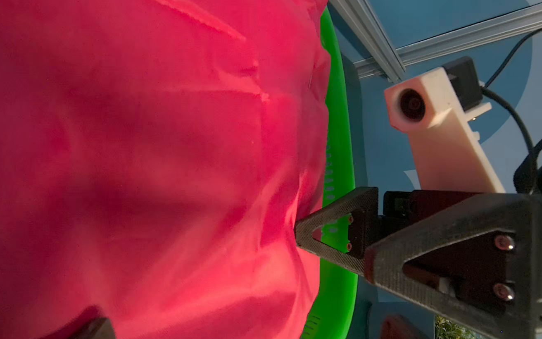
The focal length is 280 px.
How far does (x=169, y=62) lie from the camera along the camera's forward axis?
9.8cm

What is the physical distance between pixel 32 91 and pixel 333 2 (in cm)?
35.8

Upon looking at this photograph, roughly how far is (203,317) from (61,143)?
0.090m

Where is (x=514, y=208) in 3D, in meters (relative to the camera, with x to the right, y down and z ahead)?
(0.109, 0.016, 0.134)

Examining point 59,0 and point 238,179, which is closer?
point 59,0

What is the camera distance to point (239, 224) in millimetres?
132

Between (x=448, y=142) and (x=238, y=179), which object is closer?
(x=238, y=179)

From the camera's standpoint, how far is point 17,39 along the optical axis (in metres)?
0.065

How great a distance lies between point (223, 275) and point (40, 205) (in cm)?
7.9

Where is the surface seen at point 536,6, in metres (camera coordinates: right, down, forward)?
(0.481, -0.280, 0.527)

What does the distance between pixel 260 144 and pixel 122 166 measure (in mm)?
68

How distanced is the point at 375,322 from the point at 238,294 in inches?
21.70

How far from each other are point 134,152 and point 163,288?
0.166 feet

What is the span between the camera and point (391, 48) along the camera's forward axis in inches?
21.42

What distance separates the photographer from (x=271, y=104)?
14.4 cm

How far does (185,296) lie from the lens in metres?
0.116

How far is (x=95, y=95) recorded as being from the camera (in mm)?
82

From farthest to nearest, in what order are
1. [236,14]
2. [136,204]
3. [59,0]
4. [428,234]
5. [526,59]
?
1. [526,59]
2. [428,234]
3. [236,14]
4. [136,204]
5. [59,0]

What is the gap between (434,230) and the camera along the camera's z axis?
0.139 m

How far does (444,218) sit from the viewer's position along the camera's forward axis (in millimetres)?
143

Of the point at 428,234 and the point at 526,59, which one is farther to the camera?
the point at 526,59

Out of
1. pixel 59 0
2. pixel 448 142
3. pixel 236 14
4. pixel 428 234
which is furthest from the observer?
pixel 448 142

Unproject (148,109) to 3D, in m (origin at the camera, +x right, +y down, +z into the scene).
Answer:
(-0.044, -0.020, 0.095)
